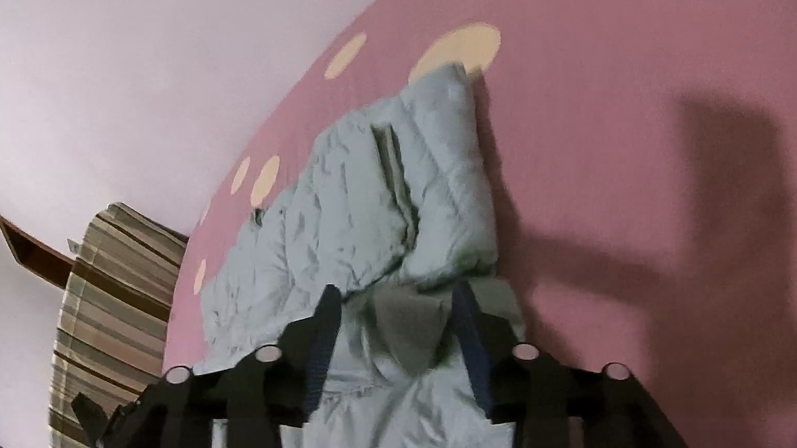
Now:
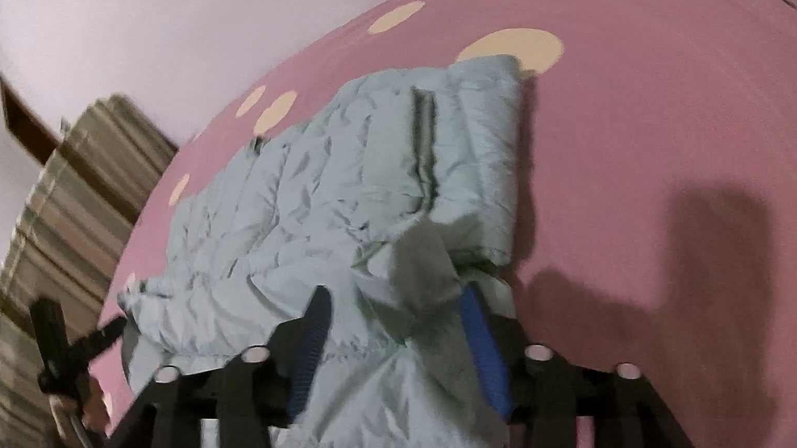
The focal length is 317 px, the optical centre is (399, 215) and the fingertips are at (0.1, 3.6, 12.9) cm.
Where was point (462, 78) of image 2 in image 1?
[413, 101]
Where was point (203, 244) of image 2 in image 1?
[235, 321]
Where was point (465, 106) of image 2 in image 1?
[422, 128]
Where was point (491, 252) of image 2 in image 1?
[478, 258]
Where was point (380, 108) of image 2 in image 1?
[352, 152]
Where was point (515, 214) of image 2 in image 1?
[493, 213]
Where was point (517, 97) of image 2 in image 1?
[467, 101]
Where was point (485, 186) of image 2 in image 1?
[457, 197]
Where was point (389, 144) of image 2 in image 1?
[366, 184]
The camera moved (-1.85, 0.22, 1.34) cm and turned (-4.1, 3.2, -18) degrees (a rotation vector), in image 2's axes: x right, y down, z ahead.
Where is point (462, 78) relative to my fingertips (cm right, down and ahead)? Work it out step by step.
In image 1: (413, 101)
Lens distortion: too large to triangulate
Estimated depth ≈ 20.9 cm
Right of the camera ≈ 4.5 cm
Down from the camera ≈ -9.8 cm
Offset = (right, down, depth) - fingertips = (4.5, -9.8, 20.9) - (0.1, 3.6, 12.9) = (4.4, -13.4, 8.0) cm
Would closing now pinch that exact spot? no
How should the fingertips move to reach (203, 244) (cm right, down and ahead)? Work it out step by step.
In image 1: (235, 321)
Lens distortion: too large to triangulate
Estimated depth ≈ 28.5 cm
Right of the camera ≈ -20.5 cm
Down from the camera ≈ 3.1 cm
Offset = (right, down, depth) - fingertips = (-20.5, 3.1, 28.5) - (0.1, 3.6, 12.9) = (-20.6, -0.5, 15.6) cm
Would closing now pinch that exact spot? no
